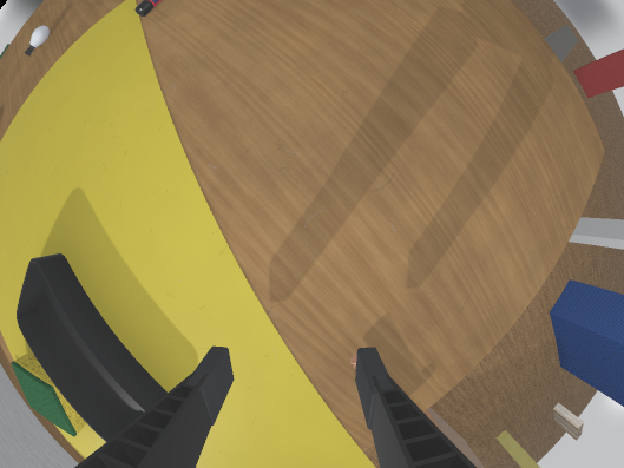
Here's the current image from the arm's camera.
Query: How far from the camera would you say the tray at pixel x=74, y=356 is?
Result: Approx. 11.8 cm.
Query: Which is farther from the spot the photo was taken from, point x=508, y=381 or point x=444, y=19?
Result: Point x=508, y=381.
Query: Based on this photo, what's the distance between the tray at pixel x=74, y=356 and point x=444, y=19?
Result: Approx. 39.6 cm.
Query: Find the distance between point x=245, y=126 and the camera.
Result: Approx. 12.2 cm.
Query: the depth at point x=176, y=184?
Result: Approx. 12.1 cm.
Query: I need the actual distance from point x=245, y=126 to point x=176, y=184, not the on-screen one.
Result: Approx. 4.9 cm.
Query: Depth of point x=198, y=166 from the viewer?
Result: Approx. 12.2 cm.
